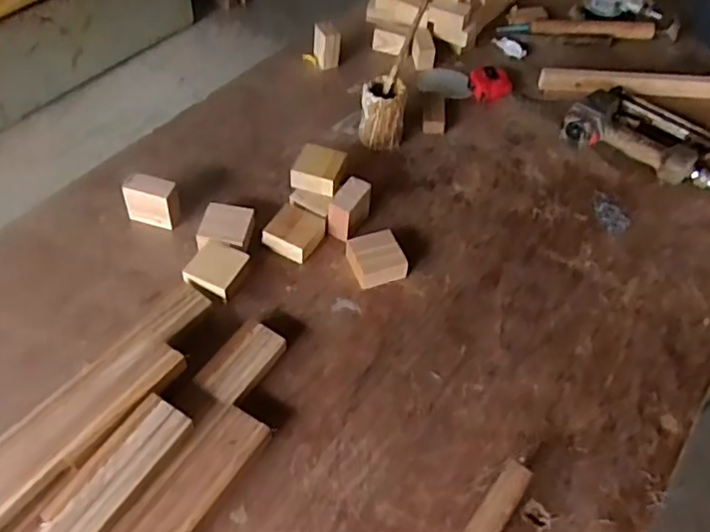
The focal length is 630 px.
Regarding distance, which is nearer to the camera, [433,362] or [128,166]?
[433,362]

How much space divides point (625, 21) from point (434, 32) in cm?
35.4

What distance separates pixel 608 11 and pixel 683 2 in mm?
189

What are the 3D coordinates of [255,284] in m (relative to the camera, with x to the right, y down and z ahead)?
(-0.123, 0.023, 0.786)

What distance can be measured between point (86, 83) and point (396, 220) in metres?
1.681

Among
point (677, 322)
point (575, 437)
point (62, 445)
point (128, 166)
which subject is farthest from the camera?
point (128, 166)

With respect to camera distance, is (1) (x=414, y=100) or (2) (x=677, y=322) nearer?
(2) (x=677, y=322)

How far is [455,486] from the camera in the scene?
65.3cm

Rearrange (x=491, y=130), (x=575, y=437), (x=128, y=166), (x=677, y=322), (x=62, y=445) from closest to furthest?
1. (x=62, y=445)
2. (x=575, y=437)
3. (x=677, y=322)
4. (x=128, y=166)
5. (x=491, y=130)

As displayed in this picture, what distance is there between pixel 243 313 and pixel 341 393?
6.04 inches

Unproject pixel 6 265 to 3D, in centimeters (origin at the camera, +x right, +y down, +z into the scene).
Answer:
(-42.1, -0.1, 76.6)

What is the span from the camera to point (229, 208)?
32.67 inches

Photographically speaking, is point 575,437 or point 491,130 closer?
point 575,437

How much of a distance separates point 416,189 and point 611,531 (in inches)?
19.69

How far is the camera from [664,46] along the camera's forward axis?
1.138 metres

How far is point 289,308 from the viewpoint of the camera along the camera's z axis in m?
0.776

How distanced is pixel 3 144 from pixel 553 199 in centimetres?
180.8

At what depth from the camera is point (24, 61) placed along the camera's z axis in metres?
1.932

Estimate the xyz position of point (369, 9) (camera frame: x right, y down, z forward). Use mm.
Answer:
(26, -457, 1128)

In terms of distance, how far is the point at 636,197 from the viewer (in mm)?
920

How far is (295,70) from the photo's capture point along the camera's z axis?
1.047 meters

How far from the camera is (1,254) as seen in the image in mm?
772

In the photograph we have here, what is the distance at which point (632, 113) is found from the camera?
99.1 cm
